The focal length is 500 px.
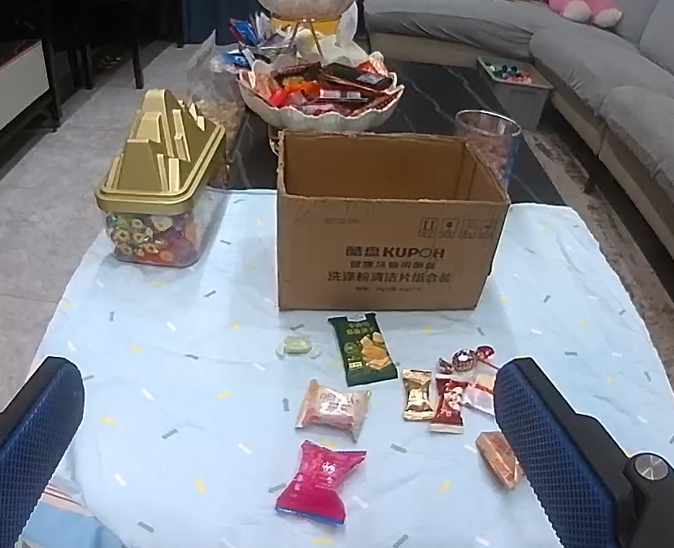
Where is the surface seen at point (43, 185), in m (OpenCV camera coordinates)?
(-0.971, -0.276, 1.435)

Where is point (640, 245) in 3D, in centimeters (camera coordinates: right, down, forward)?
(97.1, -6.5, 138.5)

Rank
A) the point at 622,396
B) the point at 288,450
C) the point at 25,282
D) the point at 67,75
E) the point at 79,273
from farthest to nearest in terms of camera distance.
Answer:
the point at 67,75 → the point at 25,282 → the point at 79,273 → the point at 622,396 → the point at 288,450

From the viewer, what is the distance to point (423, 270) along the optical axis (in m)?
0.53

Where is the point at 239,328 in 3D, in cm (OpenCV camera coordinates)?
(-10.5, 5.9, 53.3)

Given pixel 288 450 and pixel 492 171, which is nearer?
pixel 288 450

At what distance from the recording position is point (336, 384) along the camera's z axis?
49.0 centimetres

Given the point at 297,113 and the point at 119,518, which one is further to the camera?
the point at 297,113

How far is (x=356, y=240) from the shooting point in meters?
0.49

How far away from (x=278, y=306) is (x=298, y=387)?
0.11 metres

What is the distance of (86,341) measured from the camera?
492 millimetres

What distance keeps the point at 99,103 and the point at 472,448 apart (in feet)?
6.93

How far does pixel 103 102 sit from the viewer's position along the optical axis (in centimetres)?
194.4

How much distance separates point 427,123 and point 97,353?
2.500 feet

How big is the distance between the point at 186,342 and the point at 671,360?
1.14 metres

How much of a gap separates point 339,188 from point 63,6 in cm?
171.1

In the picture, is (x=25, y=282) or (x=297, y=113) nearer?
(x=297, y=113)

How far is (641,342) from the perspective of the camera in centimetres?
54.1

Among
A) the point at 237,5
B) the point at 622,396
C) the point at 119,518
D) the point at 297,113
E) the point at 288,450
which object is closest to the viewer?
the point at 119,518

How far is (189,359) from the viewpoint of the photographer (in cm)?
49.5

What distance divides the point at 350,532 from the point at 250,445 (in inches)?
4.72

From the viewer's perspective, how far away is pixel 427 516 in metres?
0.39

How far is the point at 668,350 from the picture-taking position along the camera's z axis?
1.06 m
